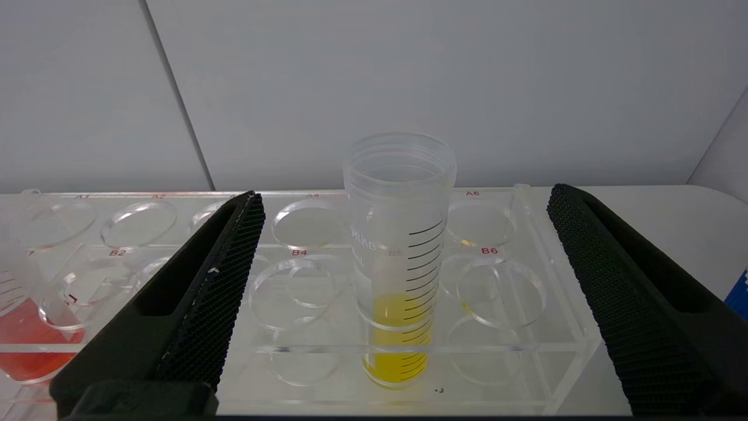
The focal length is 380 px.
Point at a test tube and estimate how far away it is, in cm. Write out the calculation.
Position in the image: (390, 296)
Opposite edges: (352, 239), (443, 239)
Apparent span = 443 - 352 = 91 px
True span ≈ 2.6 cm
Depth = focal length * true span / apparent span = 380 * 2.6 / 91 = 10.9 cm
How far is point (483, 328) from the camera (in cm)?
19.3
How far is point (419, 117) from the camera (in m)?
0.276
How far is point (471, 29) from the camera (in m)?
0.239
